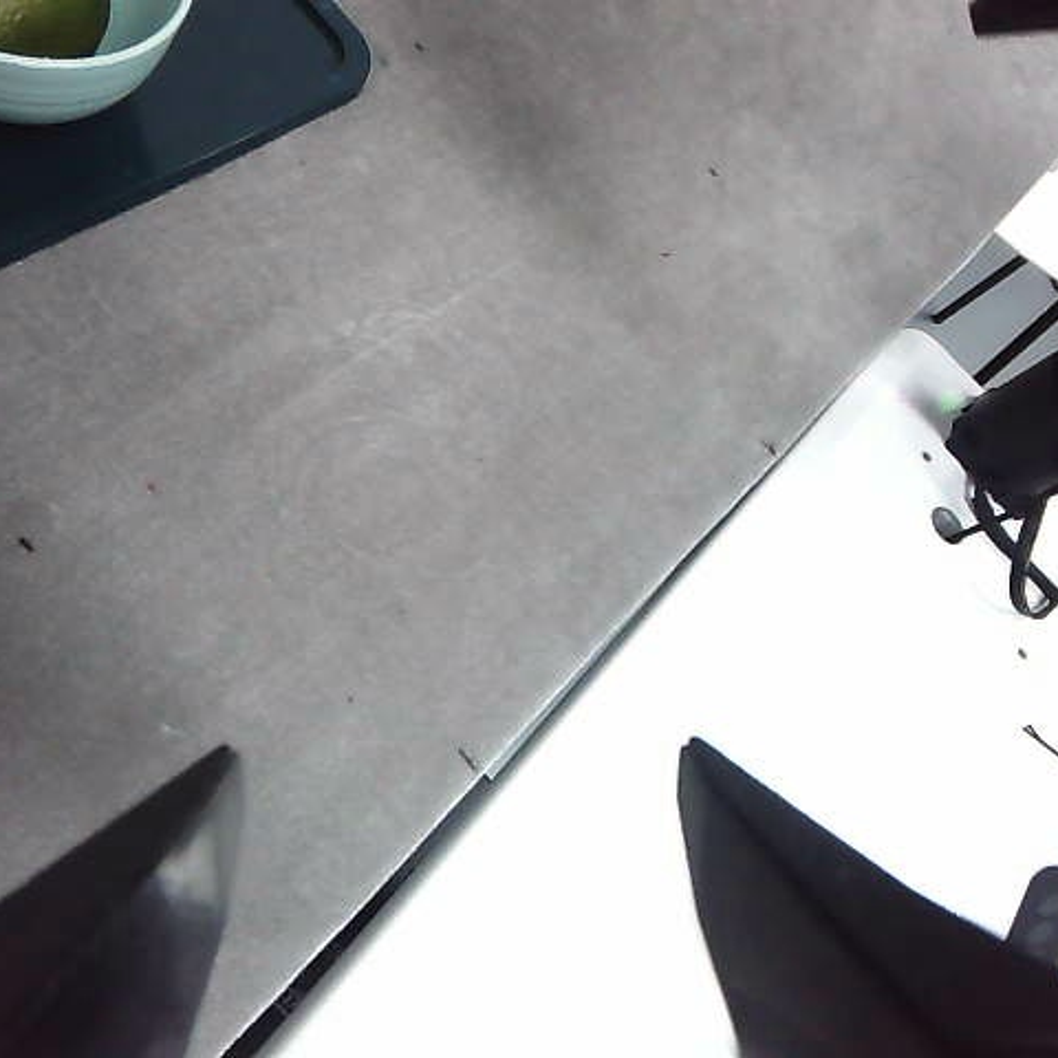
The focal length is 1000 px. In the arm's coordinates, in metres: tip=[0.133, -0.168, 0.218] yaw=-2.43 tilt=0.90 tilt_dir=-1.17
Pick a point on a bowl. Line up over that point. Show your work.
Bowl: at (23, 89)
Where the gripper would land: (213, 938)
Error right in the picture ~ -0.097 m
Error up in the picture ~ 0.247 m
Picture right, in the arm's axes = (cos(yaw), sin(yaw)) = (cos(-2.43), sin(-2.43)) = (-0.757, -0.653)
Picture up, in the arm's axes = (-sin(yaw), cos(yaw)) = (0.653, -0.757)
Move = error right * picture right + error up * picture up = -0.097 * (-0.757, -0.653) + 0.247 * (0.653, -0.757) = (0.235, -0.124) m
Target = tip + move = (0.133, -0.168) + (0.235, -0.124) = (0.368, -0.292) m
Length of the move = sqrt(0.235**2 + (-0.124)**2) = 0.266 m
Lined up before moving (within 0.02 m)? 0.266 >= 0.02, so no
